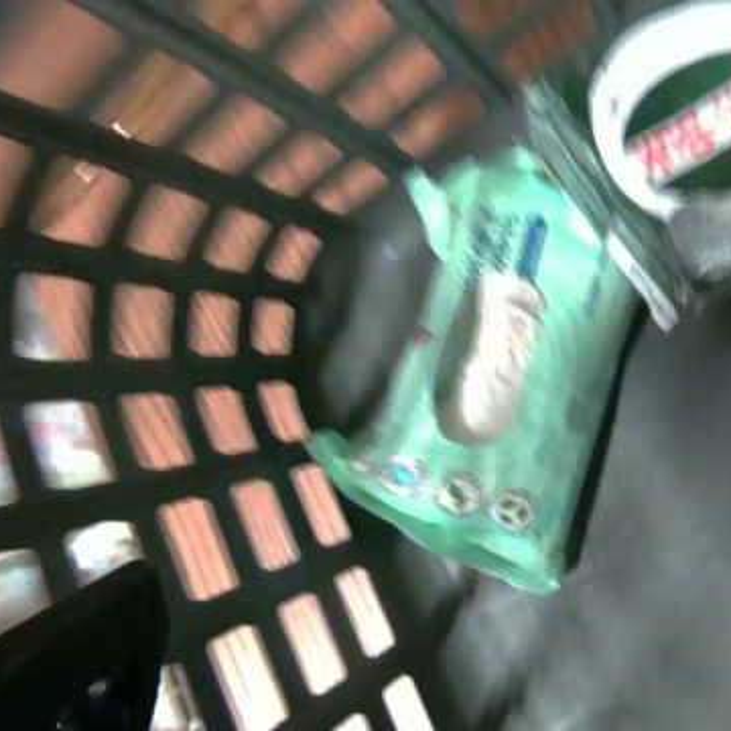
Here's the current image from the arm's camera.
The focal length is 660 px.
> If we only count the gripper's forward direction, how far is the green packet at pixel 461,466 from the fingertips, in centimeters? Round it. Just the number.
6
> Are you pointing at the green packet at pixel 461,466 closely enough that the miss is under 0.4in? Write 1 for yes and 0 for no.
0
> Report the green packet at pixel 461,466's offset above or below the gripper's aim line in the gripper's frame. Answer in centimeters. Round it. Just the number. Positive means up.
-2
